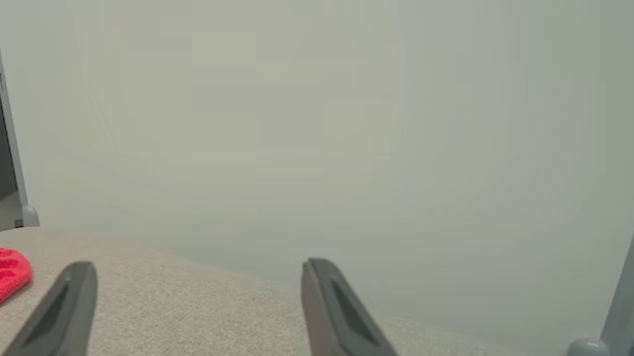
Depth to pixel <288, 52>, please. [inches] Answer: 26.7
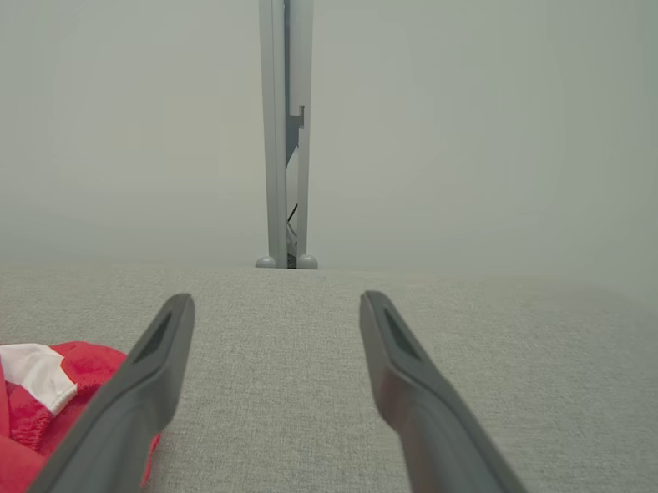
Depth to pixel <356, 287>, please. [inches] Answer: 16.8
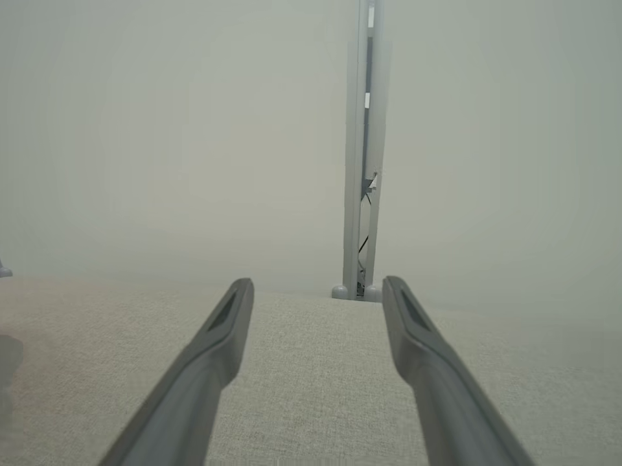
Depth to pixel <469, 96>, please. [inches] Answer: 23.2
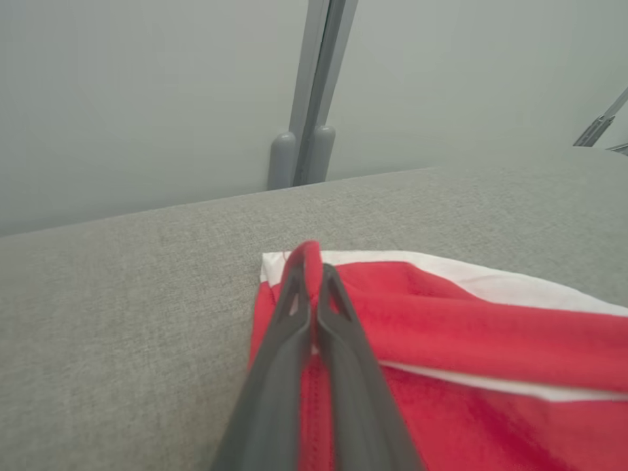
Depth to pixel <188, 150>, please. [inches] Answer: 17.1
